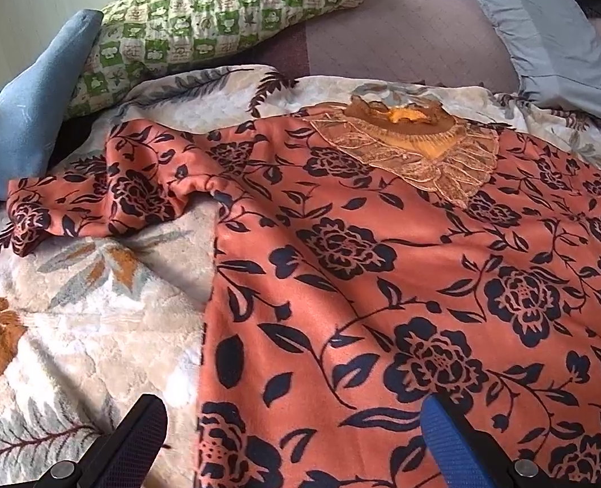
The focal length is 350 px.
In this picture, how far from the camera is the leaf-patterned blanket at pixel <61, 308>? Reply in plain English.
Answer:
The leaf-patterned blanket at pixel <61, 308> appears at a camera distance of 30.6 centimeters.
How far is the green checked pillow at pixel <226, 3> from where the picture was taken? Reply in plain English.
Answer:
The green checked pillow at pixel <226, 3> appears at a camera distance of 56.8 centimeters.
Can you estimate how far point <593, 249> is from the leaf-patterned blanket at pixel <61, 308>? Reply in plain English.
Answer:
Straight-line distance, the leaf-patterned blanket at pixel <61, 308> to point <593, 249>: 61.8 centimeters.
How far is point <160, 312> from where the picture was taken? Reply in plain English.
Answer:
Point <160, 312> is at a depth of 27.7 centimeters.
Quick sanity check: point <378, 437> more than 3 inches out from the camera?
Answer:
yes
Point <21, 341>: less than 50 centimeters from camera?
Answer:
yes
